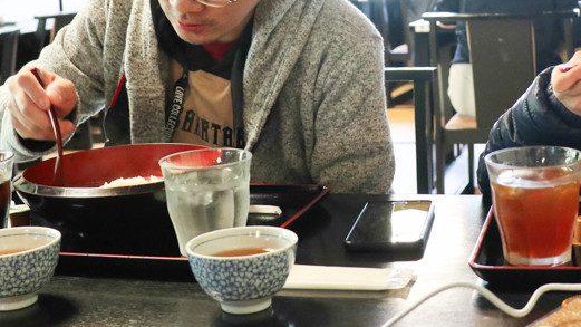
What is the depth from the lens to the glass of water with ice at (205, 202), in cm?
90.5
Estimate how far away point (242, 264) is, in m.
0.755
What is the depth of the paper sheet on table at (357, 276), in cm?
83.0
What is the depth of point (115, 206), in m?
0.966
